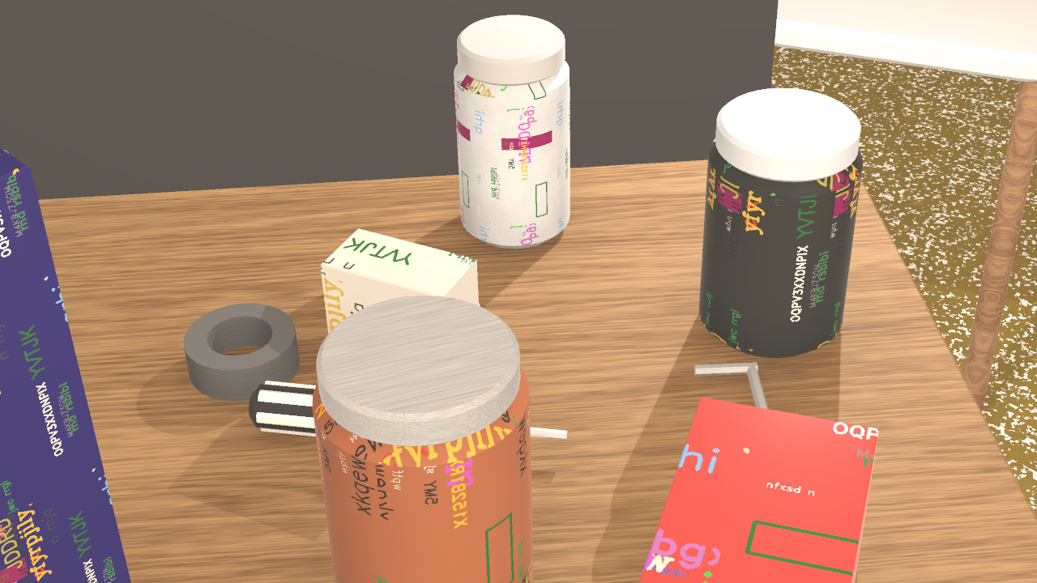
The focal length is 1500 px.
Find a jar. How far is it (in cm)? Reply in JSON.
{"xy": [424, 445], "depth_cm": 52.7}
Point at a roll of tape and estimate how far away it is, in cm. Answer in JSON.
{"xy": [234, 334], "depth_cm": 75.5}
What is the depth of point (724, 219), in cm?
70.8
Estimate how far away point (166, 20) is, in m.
1.07
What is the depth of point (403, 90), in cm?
111.9
